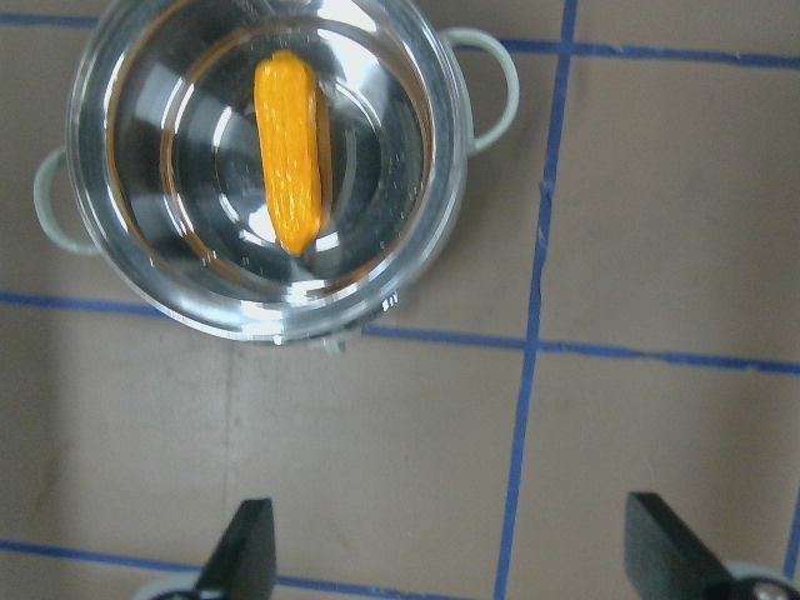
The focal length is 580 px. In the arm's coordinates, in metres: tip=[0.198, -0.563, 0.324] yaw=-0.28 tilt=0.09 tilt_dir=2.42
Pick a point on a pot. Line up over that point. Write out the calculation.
Pot: pixel (163, 159)
Going straight down, the gripper lands at: (451, 348)
Offset right in the picture ≈ -0.195 m
Offset up in the picture ≈ 0.145 m
Picture right, in the arm's axes = (cos(yaw), sin(yaw)) = (cos(-0.28), sin(-0.28)) = (0.961, -0.276)
Picture up, in the arm's axes = (-sin(yaw), cos(yaw)) = (0.276, 0.961)
Move = offset right * picture right + offset up * picture up = -0.195 * (0.961, -0.276) + 0.145 * (0.276, 0.961) = (-0.147, 0.193) m
Target = tip + move = (0.198, -0.563) + (-0.147, 0.193) = (0.051, -0.370) m
Distance to move = sqrt((-0.147)^2 + 0.193^2) = 0.243 m
Lined up to begin with (within 0.02 m)? 0.243 >= 0.02, so no
